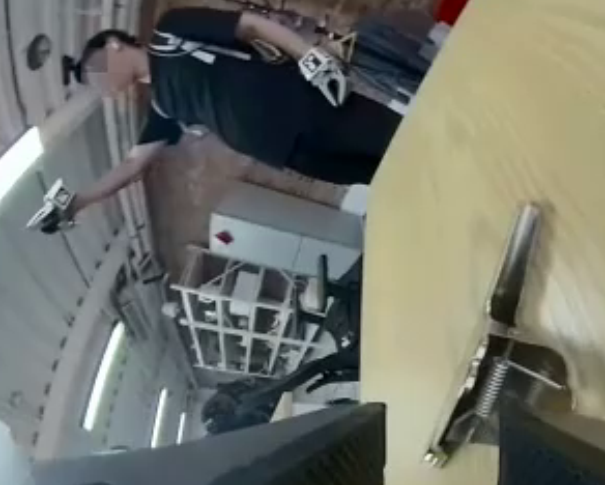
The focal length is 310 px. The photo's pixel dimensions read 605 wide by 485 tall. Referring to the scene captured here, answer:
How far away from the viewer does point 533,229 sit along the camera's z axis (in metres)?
0.130

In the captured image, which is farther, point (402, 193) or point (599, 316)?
point (402, 193)

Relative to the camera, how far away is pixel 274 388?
4.098ft

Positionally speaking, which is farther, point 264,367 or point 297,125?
point 264,367

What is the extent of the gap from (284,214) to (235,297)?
4.939ft

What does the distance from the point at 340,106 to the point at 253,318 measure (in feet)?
12.024

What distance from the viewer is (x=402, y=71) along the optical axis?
6.592ft

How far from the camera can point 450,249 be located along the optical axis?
0.752 ft

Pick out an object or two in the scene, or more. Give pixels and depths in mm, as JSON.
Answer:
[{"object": "metal clip", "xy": [506, 322], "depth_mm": 134}]

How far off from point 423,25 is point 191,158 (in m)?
2.468

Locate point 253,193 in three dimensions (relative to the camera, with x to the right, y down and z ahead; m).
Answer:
(-0.489, -0.476, 3.280)

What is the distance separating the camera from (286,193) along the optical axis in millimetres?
3401

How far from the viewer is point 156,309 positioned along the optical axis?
498.7 centimetres

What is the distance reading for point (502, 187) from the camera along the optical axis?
0.176 meters

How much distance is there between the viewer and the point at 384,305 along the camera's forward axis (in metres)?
0.355

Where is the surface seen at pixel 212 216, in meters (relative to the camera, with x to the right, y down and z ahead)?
(-0.818, -0.230, 3.019)

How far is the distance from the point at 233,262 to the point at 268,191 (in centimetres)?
135.6

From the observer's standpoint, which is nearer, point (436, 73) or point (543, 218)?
point (543, 218)
